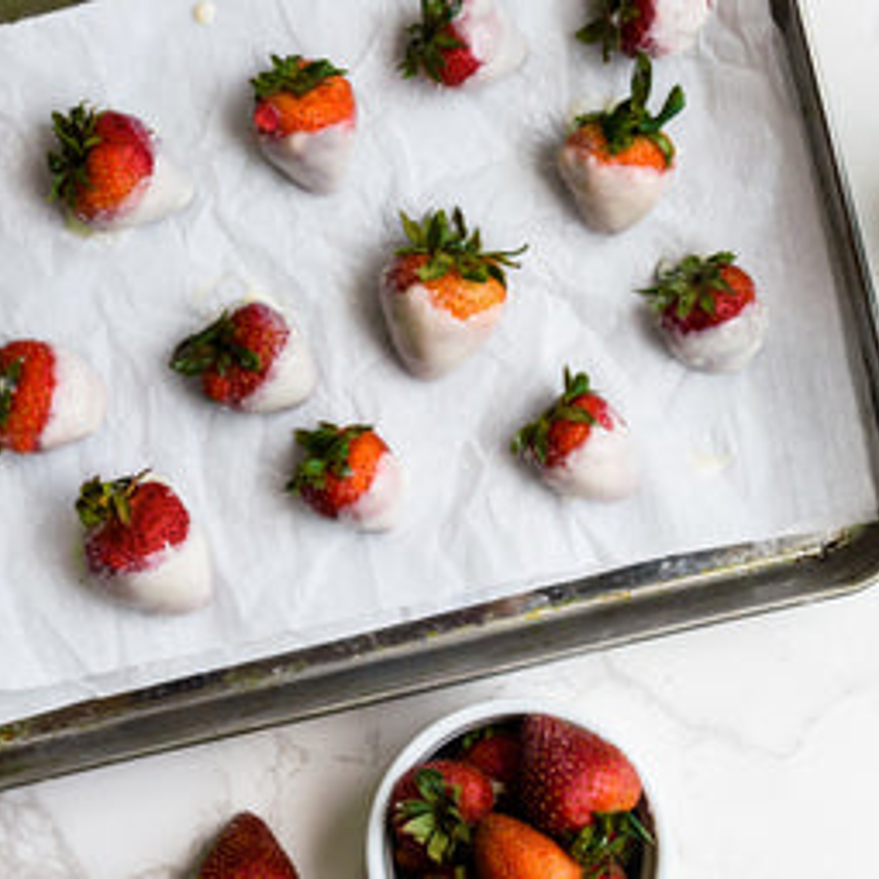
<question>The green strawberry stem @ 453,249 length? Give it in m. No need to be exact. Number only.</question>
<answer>0.03</answer>
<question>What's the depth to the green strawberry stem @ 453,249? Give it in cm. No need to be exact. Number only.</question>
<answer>58</answer>
